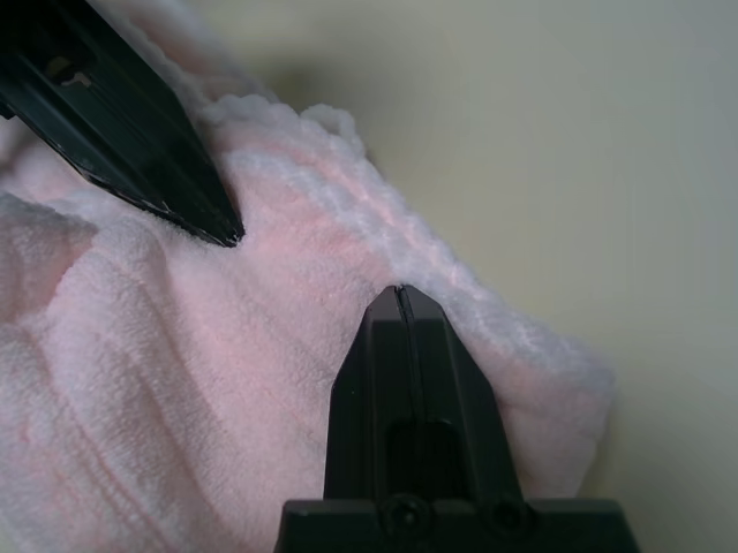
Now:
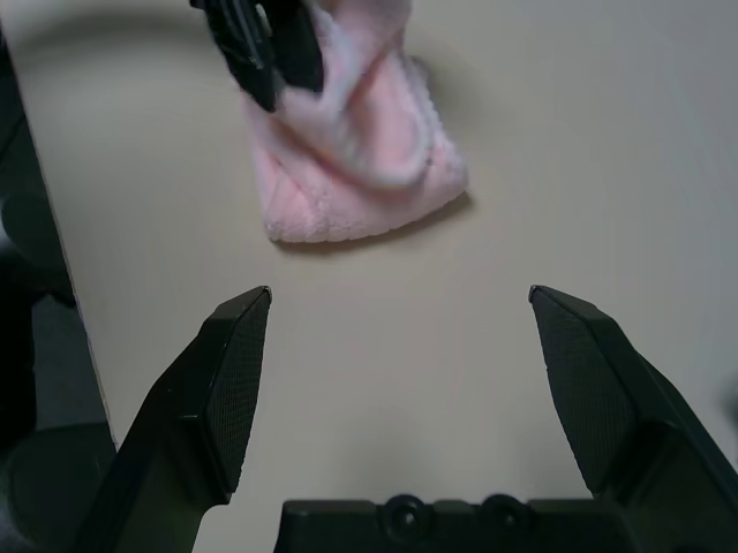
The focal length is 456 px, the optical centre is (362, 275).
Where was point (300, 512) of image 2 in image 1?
on the gripper
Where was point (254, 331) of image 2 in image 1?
on the gripper
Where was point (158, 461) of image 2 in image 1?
on the gripper
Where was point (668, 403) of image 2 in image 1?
on the gripper
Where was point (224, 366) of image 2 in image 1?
on the gripper
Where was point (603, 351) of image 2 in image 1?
on the gripper
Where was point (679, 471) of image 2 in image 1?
on the gripper
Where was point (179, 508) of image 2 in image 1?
on the gripper
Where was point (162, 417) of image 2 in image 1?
on the gripper
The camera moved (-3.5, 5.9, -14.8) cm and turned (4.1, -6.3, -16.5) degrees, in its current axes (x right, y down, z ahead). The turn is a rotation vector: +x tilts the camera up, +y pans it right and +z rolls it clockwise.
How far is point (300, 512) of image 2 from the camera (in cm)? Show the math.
Match in image 1: it moves with the camera, so can't triangulate
Depth by eye ~ 6.1 cm
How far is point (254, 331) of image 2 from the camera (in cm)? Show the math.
Match in image 1: it moves with the camera, so can't triangulate
Depth by eye ~ 11.4 cm
